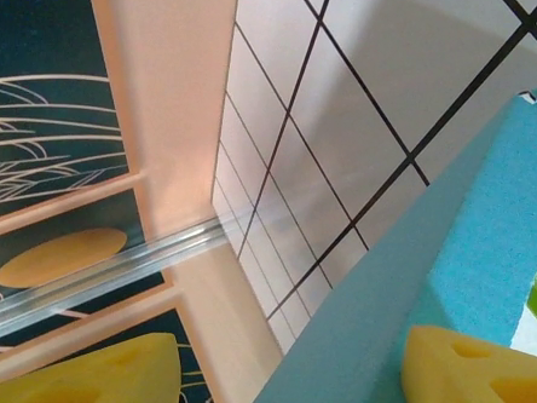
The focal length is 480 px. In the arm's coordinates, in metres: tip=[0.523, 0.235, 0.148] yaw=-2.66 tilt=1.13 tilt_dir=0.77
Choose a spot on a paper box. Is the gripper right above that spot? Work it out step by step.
Paper box: at (456, 263)
Going straight down, the gripper lands at: (421, 294)
Offset right in the picture ≈ -0.005 m (as if seen from straight overhead; perspective puts the point's pixel right of the landing spot)
Offset up in the picture ≈ -0.004 m
Picture right, in the arm's axes = (cos(yaw), sin(yaw)) = (cos(-2.66), sin(-2.66)) = (-0.886, -0.463)
Picture up, in the arm's axes = (-sin(yaw), cos(yaw)) = (0.463, -0.886)
Move = offset right × picture right + offset up × picture up = -0.005 × (-0.886, -0.463) + (-0.004) × (0.463, -0.886) = (0.003, 0.006) m
Target = tip + move = (0.523, 0.235) + (0.003, 0.006) = (0.526, 0.241) m
Distance to move = √(0.003² + 0.006²) = 0.007 m
Lined up (within 0.02 m)? 0.007 < 0.02, so yes
